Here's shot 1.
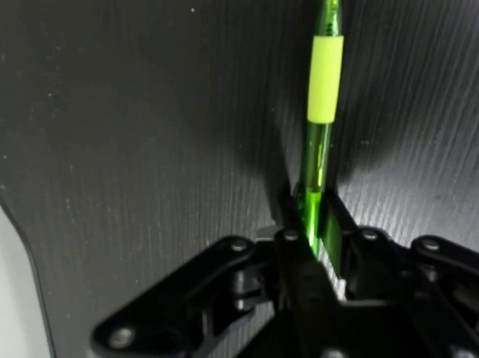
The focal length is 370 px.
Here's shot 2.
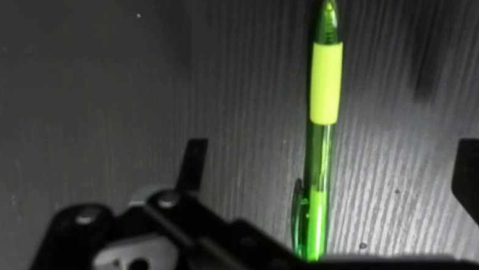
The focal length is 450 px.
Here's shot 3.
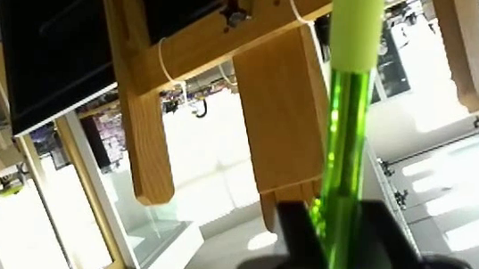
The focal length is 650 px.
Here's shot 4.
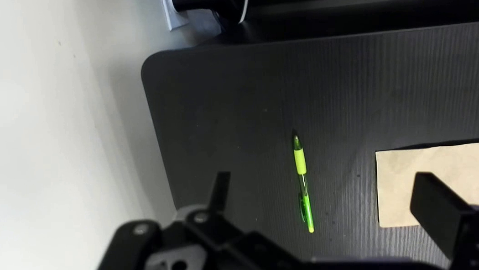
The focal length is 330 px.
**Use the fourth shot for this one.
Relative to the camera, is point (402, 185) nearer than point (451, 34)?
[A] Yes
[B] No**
[B] No

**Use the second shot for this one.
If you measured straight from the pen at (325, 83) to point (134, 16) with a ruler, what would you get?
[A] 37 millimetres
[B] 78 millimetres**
[B] 78 millimetres

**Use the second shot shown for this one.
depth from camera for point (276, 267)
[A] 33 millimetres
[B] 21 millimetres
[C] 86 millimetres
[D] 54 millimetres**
[C] 86 millimetres

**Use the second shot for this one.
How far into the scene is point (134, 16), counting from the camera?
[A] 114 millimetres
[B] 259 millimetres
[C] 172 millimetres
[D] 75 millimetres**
[C] 172 millimetres

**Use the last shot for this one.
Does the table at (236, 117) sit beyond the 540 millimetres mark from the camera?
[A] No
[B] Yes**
[A] No

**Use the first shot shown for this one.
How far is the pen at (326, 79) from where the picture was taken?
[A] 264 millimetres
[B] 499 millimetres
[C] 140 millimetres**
[C] 140 millimetres

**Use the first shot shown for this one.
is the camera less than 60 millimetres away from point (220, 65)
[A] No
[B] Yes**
[A] No

